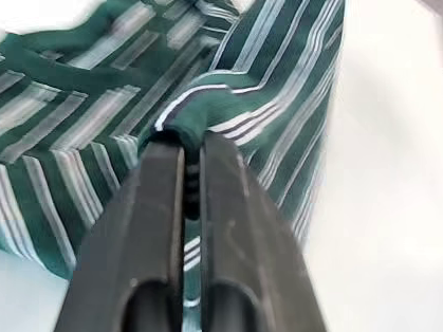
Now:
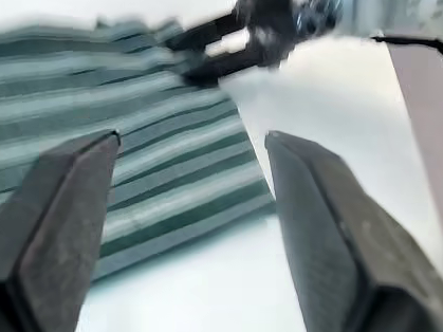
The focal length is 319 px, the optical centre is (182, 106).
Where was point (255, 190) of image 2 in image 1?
hidden
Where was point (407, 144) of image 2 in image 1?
out of view
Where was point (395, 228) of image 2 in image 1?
on the gripper
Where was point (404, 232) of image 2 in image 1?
on the gripper
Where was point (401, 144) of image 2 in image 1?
out of view
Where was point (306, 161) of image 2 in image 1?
on the gripper
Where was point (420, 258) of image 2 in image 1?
on the gripper
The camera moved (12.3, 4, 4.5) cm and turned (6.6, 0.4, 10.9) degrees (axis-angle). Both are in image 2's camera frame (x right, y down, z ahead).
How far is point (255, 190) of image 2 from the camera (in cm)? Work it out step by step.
Same point in image 1: hidden, so can't triangulate
Depth by eye ≈ 21.8 cm
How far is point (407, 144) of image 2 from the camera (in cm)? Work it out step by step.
Same point in image 1: out of view, so can't triangulate
Depth by eye ≈ 31.9 cm
